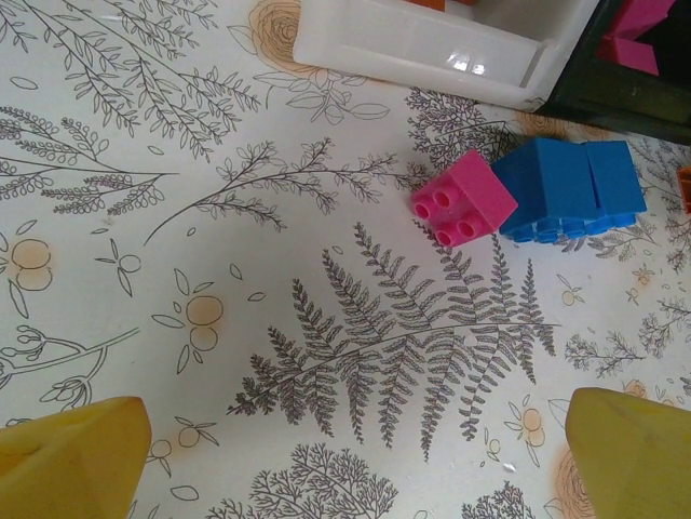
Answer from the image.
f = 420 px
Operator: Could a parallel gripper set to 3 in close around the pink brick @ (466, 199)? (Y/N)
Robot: Y
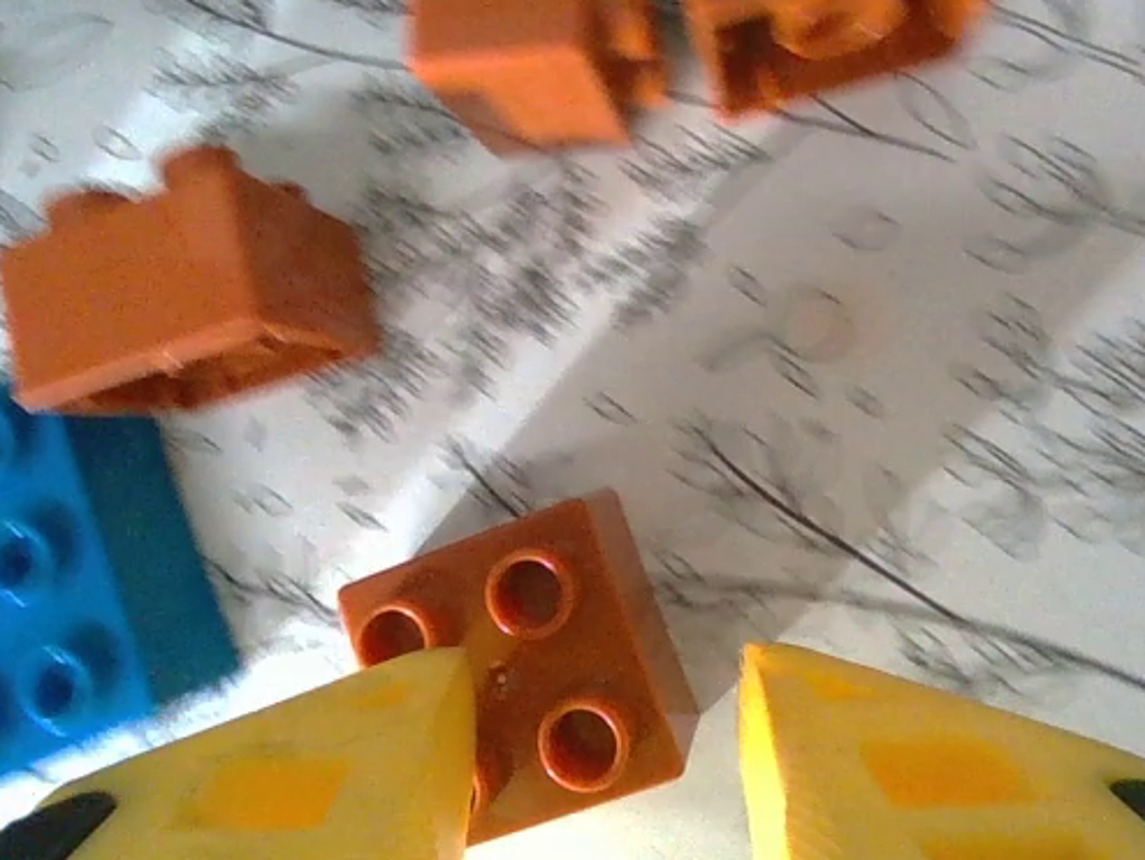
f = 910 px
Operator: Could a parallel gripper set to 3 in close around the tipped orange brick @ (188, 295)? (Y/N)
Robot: Y
